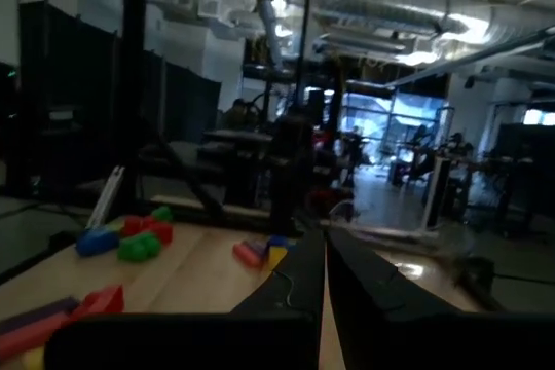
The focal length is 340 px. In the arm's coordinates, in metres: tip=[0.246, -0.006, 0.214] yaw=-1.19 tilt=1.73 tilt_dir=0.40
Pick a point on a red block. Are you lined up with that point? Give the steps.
Red block: at (29, 337)
Spot straight below the gripper: below the image
Offset right in the image: about -0.253 m
Offset up in the image: about 0.200 m
Image right, in the arm's axes = (cos(yaw), sin(yaw)) = (cos(-1.19), sin(-1.19)) = (0.372, -0.928)
Image up, in the arm's axes = (-sin(yaw), cos(yaw)) = (0.928, 0.372)
Move = offset right * image right + offset up * image up = -0.253 * (0.372, -0.928) + 0.200 * (0.928, 0.372) = (0.091, 0.309) m
Goal = tip + move = (0.246, -0.006) + (0.091, 0.309) = (0.337, 0.303) m
Length of the move = sqrt(0.091^2 + 0.309^2) = 0.322 m
Lined up (within 0.02 m)? 0.322 >= 0.02, so no
